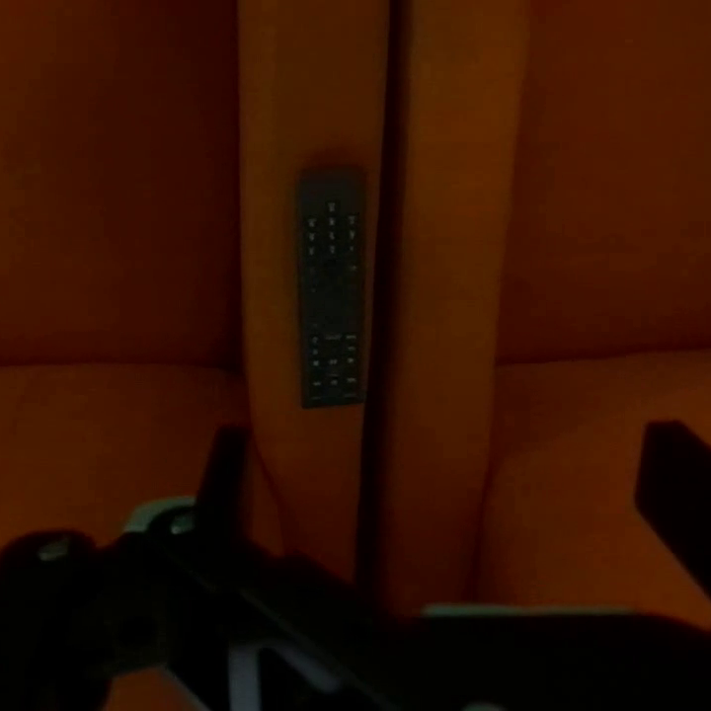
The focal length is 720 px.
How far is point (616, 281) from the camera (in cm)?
75.9
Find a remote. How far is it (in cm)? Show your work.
Location: (333, 289)
Opposite edges: (330, 167), (332, 406)
Size in the image = sqrt((332 - 330)^2 + (406 - 167)^2) = 239 px
Actual size ≈ 17.5 cm
Depth = focal length * actual size / size in the image = 720 * 17.5 / 239 = 52.7 cm
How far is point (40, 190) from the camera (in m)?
0.648
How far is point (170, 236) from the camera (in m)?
0.678
